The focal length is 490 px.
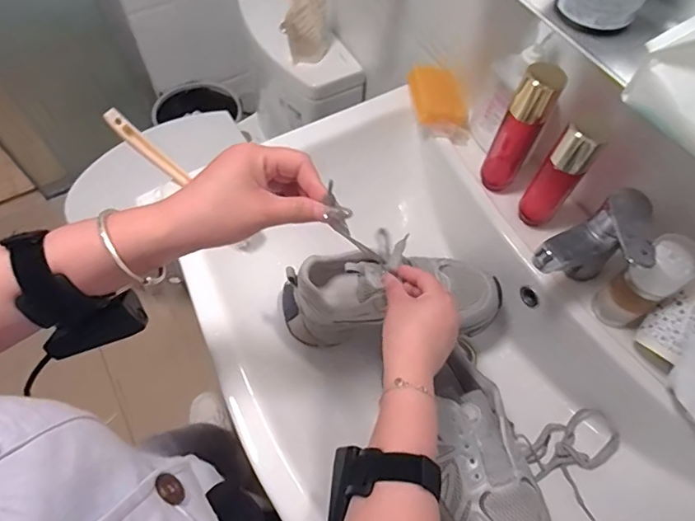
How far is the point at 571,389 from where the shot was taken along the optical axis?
622 mm

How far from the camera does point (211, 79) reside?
4.775 feet

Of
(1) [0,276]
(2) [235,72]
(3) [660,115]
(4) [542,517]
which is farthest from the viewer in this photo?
(2) [235,72]

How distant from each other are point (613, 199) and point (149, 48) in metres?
1.274

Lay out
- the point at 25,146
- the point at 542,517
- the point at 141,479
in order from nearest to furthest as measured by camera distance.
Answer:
the point at 141,479, the point at 542,517, the point at 25,146

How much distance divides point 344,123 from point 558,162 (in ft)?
0.961

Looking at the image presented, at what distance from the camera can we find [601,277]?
571mm

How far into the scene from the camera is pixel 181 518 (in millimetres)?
229

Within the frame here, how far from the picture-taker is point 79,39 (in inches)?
72.23

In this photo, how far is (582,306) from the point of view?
0.560 m

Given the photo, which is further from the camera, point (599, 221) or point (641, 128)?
point (641, 128)

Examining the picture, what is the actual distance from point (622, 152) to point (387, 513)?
51.7 centimetres

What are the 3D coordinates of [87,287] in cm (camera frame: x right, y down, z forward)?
(-17.7, 1.8, 33.0)

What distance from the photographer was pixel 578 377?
0.623 metres

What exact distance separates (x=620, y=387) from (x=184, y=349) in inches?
39.79

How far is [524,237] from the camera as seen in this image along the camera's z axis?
1.996 feet

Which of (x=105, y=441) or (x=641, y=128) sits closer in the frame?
(x=105, y=441)

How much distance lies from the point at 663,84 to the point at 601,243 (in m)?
0.191

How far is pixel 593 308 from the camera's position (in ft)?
1.863

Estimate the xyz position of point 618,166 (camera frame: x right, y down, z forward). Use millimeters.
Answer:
(339, -118, 608)

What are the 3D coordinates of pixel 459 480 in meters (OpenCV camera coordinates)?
(0.117, 0.231, 0.510)

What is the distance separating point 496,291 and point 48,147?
1985mm

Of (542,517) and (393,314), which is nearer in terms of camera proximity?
(393,314)
